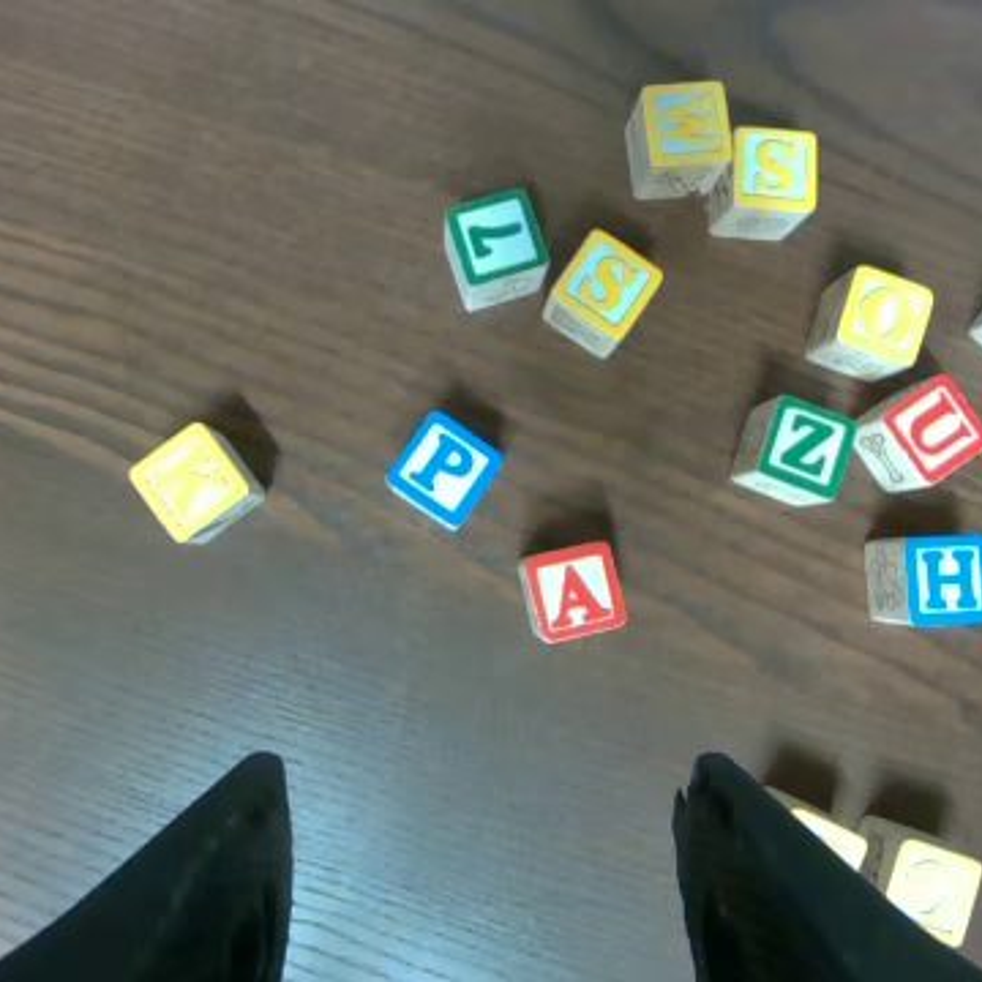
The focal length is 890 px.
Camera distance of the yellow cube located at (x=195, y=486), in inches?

11.7 inches

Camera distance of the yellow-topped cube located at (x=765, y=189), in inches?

12.4 inches

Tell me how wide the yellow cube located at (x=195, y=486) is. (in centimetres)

3.3 centimetres

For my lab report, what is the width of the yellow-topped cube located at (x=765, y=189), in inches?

1.4 inches

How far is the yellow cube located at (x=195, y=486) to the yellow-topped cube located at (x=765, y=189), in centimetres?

22.5 centimetres

